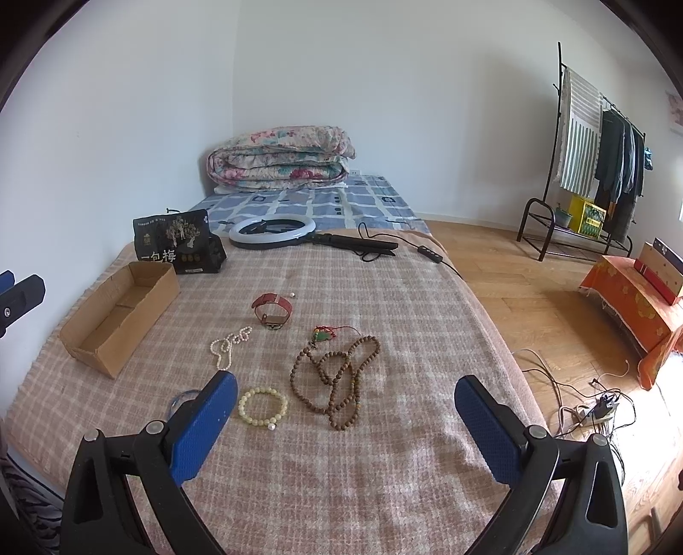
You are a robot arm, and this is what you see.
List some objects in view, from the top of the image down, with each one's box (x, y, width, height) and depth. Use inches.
folded floral quilt: [207, 126, 148, 64]; 44.8 in
black snack bag: [133, 209, 93, 65]; 19.9 in
white ring light: [229, 214, 86, 31]; 25.6 in
red strap watch: [251, 293, 41, 37]; 16.3 in
white pearl bracelet: [238, 387, 50, 44]; 10.7 in

